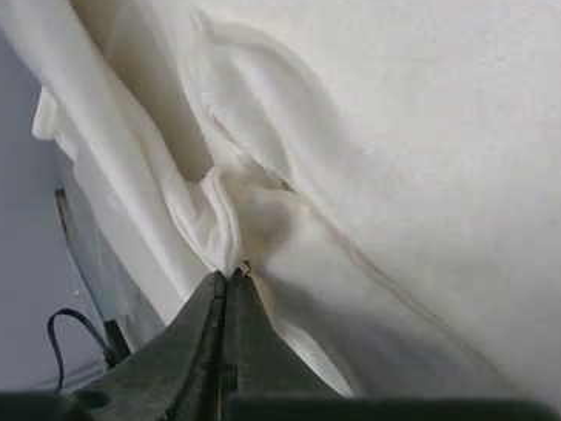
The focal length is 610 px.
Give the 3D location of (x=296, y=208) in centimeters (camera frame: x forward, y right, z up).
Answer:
(12.8, 0.3, 0.0)

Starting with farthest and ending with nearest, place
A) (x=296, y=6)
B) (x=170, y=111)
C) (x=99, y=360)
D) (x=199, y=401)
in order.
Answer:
(x=99, y=360) → (x=170, y=111) → (x=296, y=6) → (x=199, y=401)

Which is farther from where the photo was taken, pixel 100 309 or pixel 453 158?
pixel 100 309

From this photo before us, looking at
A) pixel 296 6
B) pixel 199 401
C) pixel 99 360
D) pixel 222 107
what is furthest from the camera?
pixel 99 360

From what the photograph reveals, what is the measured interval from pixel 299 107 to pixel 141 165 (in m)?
0.079

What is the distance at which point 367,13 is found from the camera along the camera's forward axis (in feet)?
0.301

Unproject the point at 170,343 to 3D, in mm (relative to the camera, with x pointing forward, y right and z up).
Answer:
(98, -18, -22)

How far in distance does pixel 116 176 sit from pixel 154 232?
0.075 ft

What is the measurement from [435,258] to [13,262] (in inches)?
26.81

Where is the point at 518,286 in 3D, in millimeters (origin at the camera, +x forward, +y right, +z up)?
(82, 32, -10)

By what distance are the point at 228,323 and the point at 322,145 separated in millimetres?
37

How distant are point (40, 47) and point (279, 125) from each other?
0.387 feet

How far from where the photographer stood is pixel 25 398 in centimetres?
3.3

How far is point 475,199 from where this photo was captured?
3.31 inches

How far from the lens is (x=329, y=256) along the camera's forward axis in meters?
0.120

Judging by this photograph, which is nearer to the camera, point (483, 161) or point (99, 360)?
point (483, 161)

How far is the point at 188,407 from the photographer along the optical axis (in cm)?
7.3

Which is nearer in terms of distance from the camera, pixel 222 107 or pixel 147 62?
pixel 222 107

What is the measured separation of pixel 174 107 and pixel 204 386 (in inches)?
4.71

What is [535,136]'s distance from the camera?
2.85 inches

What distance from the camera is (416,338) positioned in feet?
0.348

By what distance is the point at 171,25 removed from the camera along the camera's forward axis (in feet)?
0.539

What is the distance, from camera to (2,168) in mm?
615
